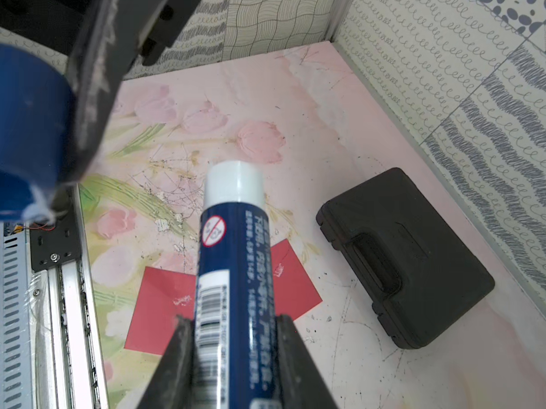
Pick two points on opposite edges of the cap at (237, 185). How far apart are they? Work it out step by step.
Physical span ≈ 2.2 cm
Edge pixels: (205, 185), (262, 185)
Span in pixels = 262 − 205 = 57 px
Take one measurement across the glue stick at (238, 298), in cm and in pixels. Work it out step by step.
Physical span ≈ 2.3 cm
Edge pixels: (196, 298), (273, 298)
Span in pixels = 273 − 196 = 77 px
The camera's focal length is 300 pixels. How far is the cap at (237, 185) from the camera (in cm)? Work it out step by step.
Distance from the camera = focal length × physical span / span in pixels = 300 × 2.2 / 57 = 11.6 cm
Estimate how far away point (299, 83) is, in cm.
75.6
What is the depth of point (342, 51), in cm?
87.0
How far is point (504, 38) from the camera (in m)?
0.511
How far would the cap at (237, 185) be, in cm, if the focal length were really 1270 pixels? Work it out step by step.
Distance from the camera = focal length × physical span / span in pixels = 1270 × 2.2 / 57 = 49.0 cm
